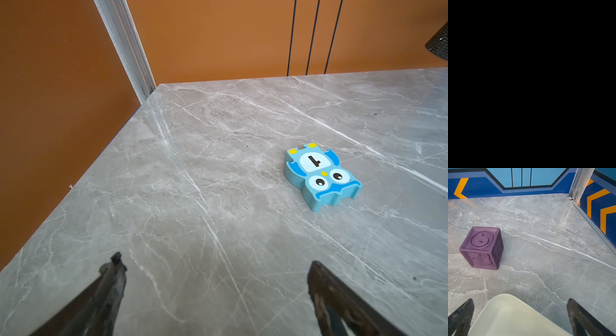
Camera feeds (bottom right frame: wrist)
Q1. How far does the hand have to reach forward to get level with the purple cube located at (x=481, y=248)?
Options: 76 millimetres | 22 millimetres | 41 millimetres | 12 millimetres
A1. 76 millimetres

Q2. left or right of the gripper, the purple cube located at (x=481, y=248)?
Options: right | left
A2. left

